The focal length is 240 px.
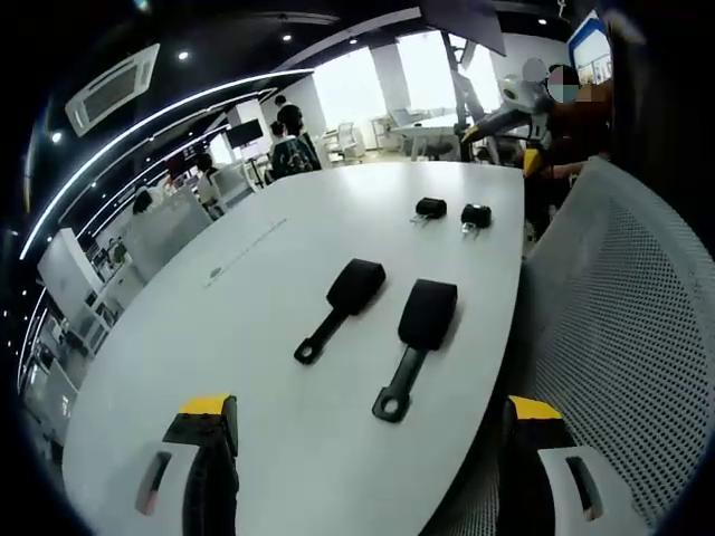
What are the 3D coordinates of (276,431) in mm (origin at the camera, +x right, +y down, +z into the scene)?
(-94, 153, 196)

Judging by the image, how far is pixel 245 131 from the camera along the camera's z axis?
2.50 meters

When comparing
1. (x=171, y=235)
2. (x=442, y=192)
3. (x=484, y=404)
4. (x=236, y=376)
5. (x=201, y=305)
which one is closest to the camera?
(x=484, y=404)

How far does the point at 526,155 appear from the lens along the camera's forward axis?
11.12 inches

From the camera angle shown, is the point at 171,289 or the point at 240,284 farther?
the point at 171,289

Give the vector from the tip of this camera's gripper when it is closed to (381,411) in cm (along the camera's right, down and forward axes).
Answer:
(0.9, 5.8, 7.7)

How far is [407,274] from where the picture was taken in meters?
0.32

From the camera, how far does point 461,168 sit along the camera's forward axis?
1.961 feet

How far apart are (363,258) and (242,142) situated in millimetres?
3324

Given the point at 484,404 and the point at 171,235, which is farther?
the point at 171,235

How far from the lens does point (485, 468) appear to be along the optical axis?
0.13 meters

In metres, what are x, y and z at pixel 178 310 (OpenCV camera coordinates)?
(-0.429, 0.063, 0.408)

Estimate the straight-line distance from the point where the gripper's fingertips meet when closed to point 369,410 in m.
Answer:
0.10

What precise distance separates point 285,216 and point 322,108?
4784mm

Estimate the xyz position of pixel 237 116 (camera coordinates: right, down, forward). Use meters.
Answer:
(-2.909, -3.729, 3.728)

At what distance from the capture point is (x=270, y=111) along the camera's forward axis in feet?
13.67

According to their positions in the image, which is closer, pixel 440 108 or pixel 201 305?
pixel 201 305

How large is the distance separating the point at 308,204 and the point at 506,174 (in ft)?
1.82

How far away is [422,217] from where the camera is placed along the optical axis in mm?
423

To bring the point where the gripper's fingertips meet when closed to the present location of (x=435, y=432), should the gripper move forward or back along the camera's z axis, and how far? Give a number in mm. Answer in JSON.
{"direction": "forward", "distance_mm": 53}

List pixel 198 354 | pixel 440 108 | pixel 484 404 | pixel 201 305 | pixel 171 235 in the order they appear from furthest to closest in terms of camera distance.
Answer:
pixel 440 108, pixel 171 235, pixel 201 305, pixel 198 354, pixel 484 404

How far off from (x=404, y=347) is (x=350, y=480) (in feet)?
0.48

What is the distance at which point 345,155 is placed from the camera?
399.6cm

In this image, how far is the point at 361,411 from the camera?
0.20m

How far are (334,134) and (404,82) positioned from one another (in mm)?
1665

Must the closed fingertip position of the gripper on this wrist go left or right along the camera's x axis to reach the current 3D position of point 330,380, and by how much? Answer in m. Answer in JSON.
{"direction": "left", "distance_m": 0.042}

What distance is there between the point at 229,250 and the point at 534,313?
65.0 centimetres
